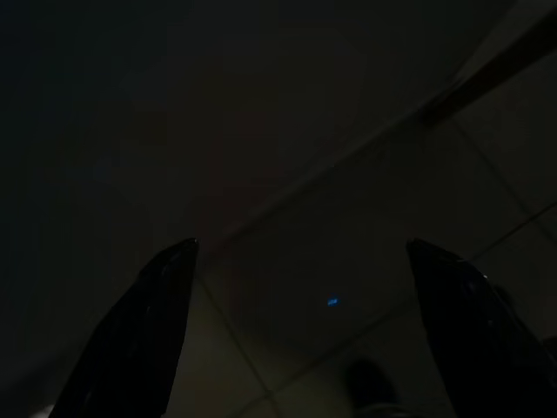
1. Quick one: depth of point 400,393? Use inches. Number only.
23.1
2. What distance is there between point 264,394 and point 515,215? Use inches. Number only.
21.8
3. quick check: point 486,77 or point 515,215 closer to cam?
point 486,77
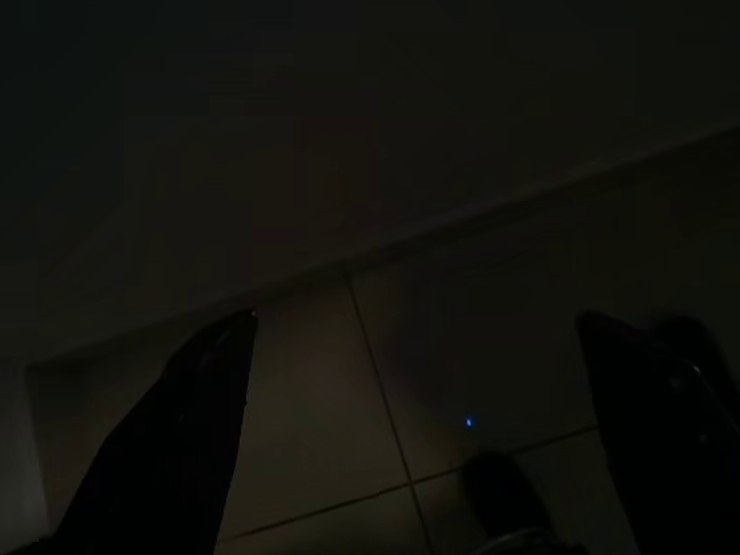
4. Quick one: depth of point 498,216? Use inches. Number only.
24.9
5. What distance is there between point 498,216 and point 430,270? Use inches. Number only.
4.1
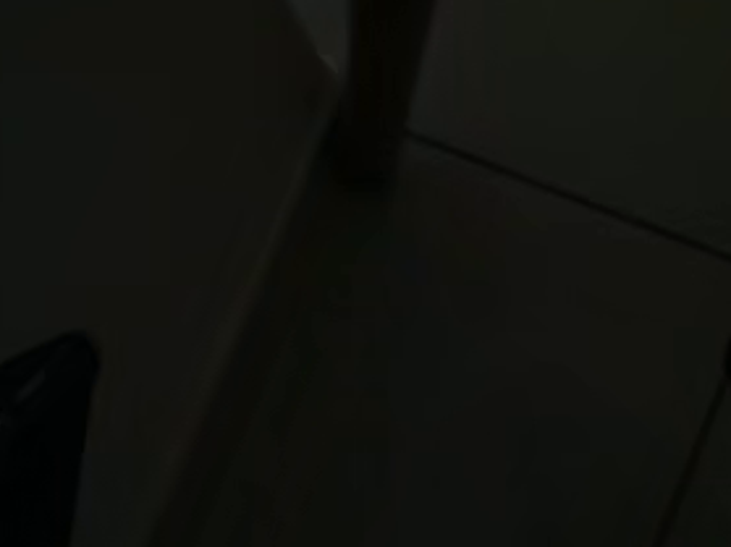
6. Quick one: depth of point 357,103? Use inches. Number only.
22.8
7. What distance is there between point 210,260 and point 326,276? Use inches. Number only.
6.4
